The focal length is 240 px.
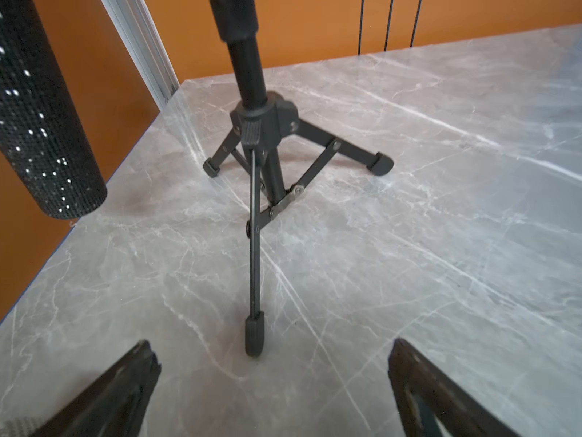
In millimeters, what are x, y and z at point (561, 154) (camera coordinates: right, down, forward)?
(208, -46, 205)

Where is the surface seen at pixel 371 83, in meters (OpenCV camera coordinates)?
(0.099, -0.159, 0.312)

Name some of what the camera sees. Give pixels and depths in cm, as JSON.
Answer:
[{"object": "microphone", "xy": [18, 113], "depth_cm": 10.2}, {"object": "tripod stand", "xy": [273, 125], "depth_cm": 13.7}]

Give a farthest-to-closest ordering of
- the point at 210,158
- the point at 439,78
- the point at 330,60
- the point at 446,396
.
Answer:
the point at 330,60, the point at 439,78, the point at 210,158, the point at 446,396

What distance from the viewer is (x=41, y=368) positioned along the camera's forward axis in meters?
0.152

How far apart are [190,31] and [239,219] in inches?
13.71

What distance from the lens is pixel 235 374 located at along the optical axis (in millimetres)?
139

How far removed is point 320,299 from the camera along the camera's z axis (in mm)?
159

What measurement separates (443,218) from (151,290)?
8.62 inches

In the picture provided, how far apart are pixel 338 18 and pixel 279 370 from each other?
41.4cm

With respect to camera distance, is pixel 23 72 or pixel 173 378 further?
pixel 173 378

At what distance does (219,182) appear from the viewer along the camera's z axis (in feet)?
0.780

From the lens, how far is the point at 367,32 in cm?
36.2

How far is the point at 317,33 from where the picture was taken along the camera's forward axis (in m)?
0.366

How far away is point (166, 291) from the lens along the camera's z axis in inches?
6.89

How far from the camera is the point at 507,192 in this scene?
19.0 centimetres

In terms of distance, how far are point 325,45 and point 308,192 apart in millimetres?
282

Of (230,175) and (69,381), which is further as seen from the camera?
(230,175)
